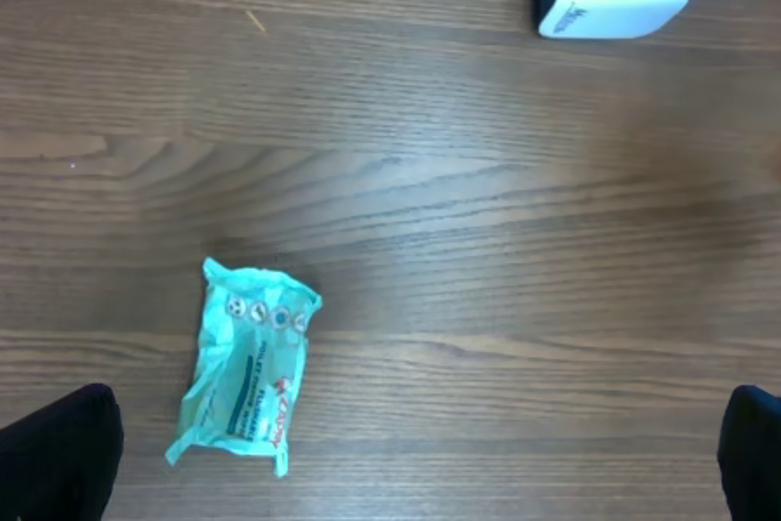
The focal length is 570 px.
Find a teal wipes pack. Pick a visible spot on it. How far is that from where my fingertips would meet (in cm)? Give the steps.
Where the fingertips would meet: at (407, 418), depth ≈ 9.5 cm
Teal wipes pack: at (260, 304), depth ≈ 35.1 cm
Ahead = object depth − fingertip depth = 35.1 − 9.5 = 25.6 cm
Right of the fingertips ≈ -9.3 cm
Down from the fingertips ≈ 2.0 cm
Distance = √(ahead² + right² + down²) = √(25.6² + (-9.3)² + 2.0²) = 27.3 cm
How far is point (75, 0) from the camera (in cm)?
35.4
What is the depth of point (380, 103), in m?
0.383
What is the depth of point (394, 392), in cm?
38.5
